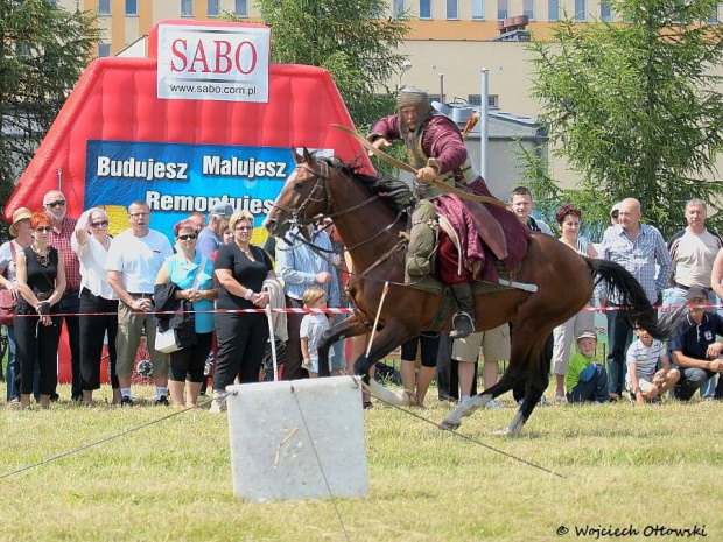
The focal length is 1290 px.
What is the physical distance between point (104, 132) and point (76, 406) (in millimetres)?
3971

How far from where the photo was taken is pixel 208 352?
1268 cm

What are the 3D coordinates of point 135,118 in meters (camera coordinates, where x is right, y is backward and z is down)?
(-2.69, -15.42, -1.82)

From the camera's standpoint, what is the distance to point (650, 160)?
24.8m

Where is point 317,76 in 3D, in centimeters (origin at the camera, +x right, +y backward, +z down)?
(-54, -1595, -240)

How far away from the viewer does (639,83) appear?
24500mm

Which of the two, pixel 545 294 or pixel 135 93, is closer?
pixel 545 294

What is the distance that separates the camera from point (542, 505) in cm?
698

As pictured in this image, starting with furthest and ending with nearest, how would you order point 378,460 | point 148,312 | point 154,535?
point 148,312 > point 378,460 > point 154,535

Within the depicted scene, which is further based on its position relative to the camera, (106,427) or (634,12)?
(634,12)

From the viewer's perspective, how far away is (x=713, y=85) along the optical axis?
90.6ft

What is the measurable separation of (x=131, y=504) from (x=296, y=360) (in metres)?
5.76

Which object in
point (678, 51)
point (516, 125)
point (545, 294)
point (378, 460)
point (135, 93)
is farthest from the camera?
point (516, 125)

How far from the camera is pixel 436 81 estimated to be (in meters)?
54.9

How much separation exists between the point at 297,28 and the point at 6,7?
10.3m

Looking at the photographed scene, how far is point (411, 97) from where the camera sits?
31.8 feet

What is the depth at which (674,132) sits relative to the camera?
24688mm

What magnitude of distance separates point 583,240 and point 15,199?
6469 millimetres

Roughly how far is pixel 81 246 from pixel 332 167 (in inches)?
156

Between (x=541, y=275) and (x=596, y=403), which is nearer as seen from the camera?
(x=541, y=275)

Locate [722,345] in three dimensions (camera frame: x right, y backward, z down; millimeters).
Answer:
(3754, -13438, 776)

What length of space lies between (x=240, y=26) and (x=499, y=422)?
6761 millimetres

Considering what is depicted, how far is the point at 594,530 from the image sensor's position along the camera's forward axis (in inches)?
251
